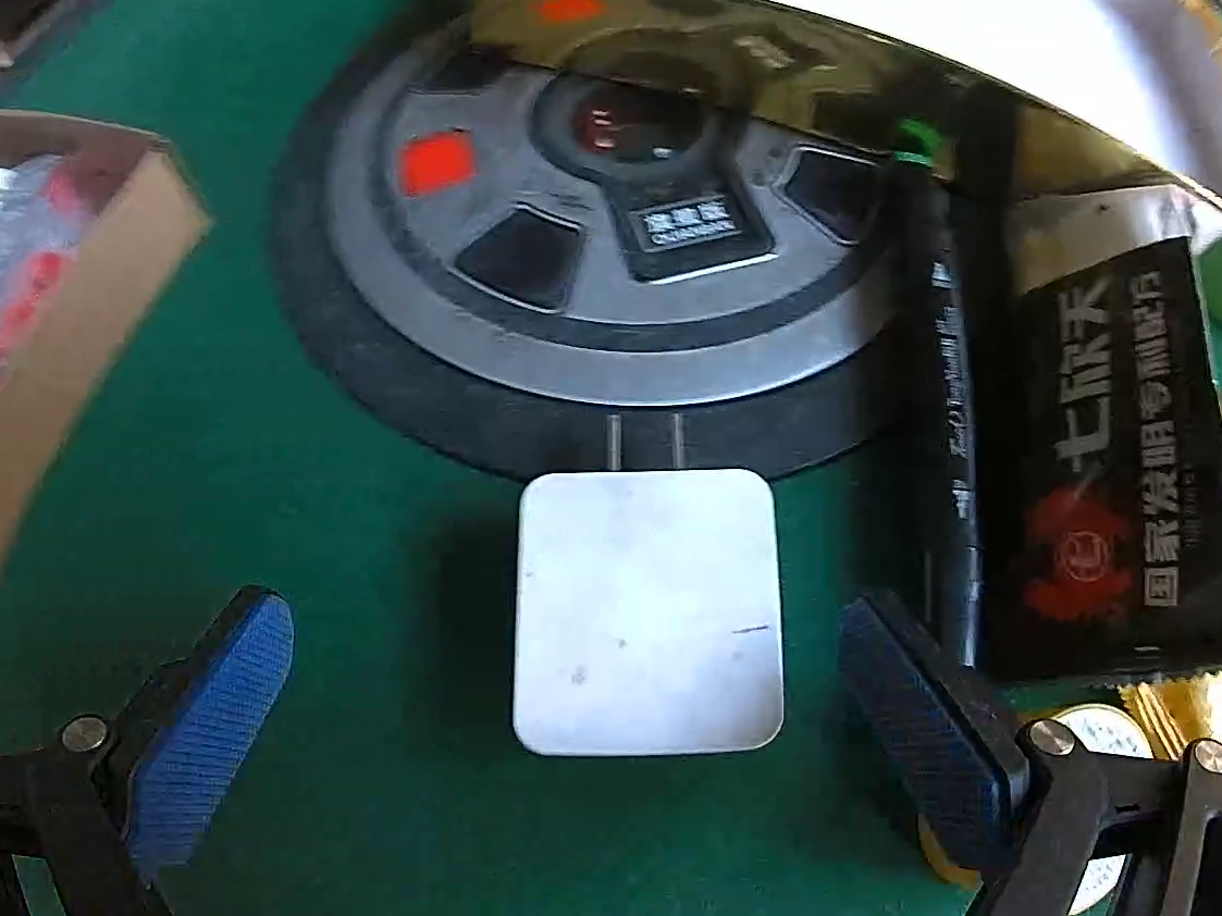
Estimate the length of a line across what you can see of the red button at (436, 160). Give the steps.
Physical size ≈ 2.4 cm
Opposite edges: (397, 174), (474, 148)
Apparent size = sqrt((474 - 397)^2 + (174 - 148)^2) = 81 px
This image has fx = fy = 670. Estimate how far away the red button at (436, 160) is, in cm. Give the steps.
Depth = focal length * physical size / apparent size = 670 * 2.4 / 81 = 19.9 cm
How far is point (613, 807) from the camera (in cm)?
11.1
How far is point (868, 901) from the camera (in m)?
0.10
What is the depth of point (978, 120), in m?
0.14
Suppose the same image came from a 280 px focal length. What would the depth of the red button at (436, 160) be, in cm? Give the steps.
Depth = focal length * physical size / apparent size = 280 * 2.4 / 81 = 8.3 cm
